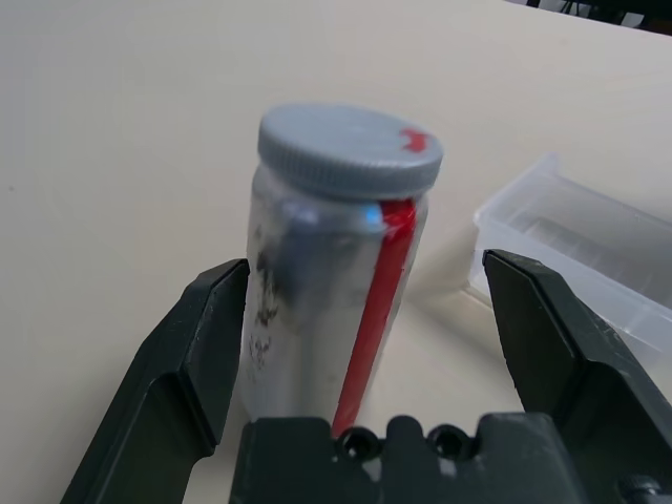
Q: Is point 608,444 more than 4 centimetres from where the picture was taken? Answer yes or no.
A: yes
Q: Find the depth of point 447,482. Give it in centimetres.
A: around 5.6 centimetres
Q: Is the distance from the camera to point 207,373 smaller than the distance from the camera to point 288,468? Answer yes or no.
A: no
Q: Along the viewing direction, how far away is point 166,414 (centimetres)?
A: around 7.9 centimetres
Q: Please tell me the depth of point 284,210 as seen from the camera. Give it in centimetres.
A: around 10.0 centimetres
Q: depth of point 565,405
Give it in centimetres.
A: around 8.2 centimetres
